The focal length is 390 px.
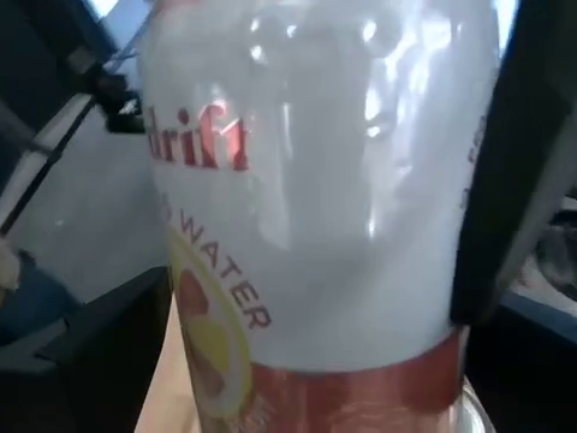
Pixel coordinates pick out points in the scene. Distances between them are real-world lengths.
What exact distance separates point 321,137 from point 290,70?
0.010 meters

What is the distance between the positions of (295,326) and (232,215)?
22 mm

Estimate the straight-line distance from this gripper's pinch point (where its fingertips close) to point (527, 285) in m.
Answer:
0.154

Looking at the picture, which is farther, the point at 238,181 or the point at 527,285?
the point at 527,285

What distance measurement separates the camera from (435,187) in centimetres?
6.3

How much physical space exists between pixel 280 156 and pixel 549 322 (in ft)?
0.199

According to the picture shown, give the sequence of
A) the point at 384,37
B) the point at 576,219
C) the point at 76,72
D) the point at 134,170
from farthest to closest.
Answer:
the point at 134,170 > the point at 76,72 > the point at 576,219 > the point at 384,37

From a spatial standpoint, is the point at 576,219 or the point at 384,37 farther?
the point at 576,219

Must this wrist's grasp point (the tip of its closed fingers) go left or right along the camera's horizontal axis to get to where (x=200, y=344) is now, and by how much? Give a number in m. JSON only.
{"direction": "left", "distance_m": 0.024}

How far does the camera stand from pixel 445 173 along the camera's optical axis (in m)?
0.063

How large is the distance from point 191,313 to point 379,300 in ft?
0.114

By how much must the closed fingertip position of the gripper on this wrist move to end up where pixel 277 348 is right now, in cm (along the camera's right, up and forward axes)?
(-0.9, -0.5, -4.1)

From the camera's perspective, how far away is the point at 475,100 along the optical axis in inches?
2.40

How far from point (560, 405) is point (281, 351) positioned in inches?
1.94

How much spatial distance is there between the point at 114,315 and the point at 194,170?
35 millimetres

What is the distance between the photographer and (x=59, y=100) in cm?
223.0

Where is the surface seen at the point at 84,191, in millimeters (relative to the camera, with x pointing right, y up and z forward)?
(-1041, 126, 1953)

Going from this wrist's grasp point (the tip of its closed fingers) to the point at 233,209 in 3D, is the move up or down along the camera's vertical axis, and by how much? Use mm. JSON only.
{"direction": "up", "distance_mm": 19}

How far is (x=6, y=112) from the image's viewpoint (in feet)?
6.185

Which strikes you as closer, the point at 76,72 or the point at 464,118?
the point at 464,118

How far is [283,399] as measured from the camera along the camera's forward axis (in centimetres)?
7.1

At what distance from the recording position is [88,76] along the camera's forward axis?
2.212ft

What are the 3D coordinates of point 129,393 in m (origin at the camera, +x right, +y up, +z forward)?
(-0.034, -0.037, 0.081)

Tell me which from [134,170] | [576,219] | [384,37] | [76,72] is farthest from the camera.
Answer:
[134,170]

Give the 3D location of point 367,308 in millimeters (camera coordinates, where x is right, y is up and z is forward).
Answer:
(13, -16, 67)

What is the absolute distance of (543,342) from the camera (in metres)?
0.072

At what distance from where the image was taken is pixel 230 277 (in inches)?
2.62
